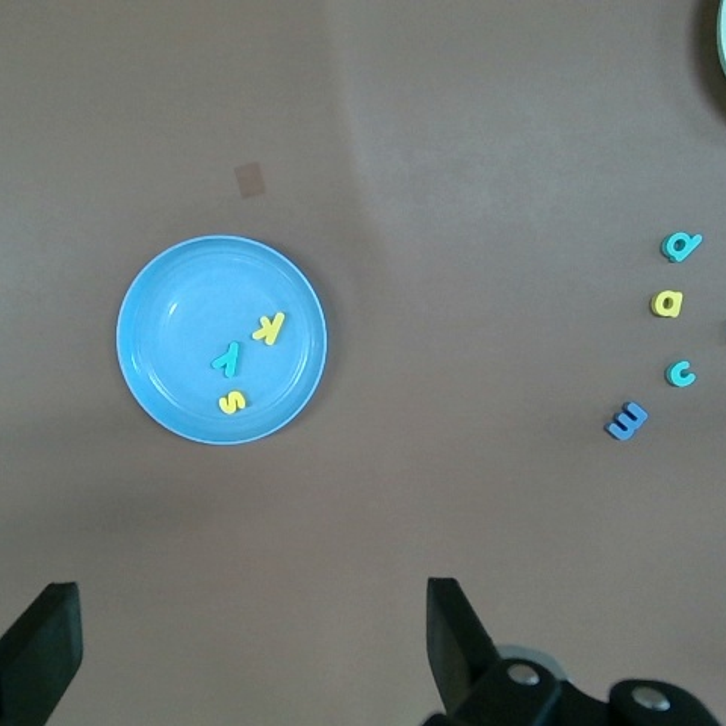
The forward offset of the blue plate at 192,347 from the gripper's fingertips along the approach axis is 16.3 inches.
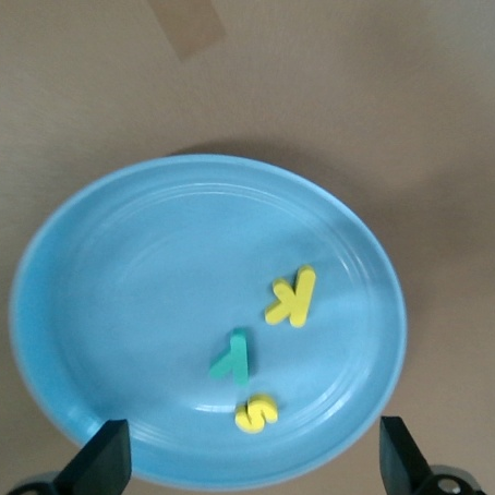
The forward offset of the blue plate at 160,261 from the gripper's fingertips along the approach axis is 2.3 inches.
